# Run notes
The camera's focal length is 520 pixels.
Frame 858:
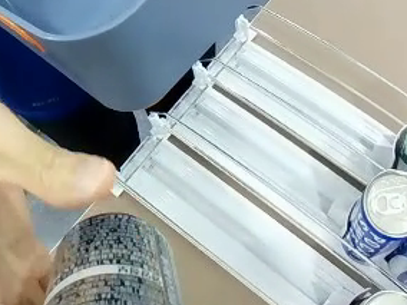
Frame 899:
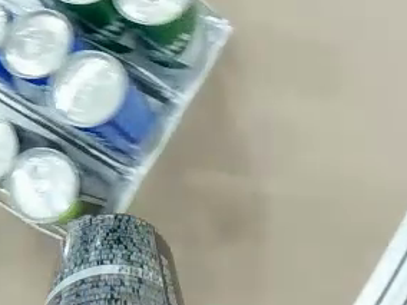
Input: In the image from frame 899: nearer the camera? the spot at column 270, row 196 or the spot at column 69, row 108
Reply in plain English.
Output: The spot at column 69, row 108 is nearer.
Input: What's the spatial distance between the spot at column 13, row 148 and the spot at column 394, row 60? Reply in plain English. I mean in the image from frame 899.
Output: It comes to 13 inches.
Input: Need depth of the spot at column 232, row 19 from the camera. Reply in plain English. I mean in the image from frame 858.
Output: Depth: 13 inches.
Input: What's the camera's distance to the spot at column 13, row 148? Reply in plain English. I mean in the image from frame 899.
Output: About 13 inches from the camera.
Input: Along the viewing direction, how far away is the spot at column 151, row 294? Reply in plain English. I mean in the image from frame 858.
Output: Looks like 5 inches.
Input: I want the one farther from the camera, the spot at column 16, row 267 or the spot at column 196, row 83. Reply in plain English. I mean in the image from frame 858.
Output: The more distant is the spot at column 196, row 83.
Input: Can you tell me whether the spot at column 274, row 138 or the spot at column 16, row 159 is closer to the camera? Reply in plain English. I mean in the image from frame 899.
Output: That's the spot at column 16, row 159.
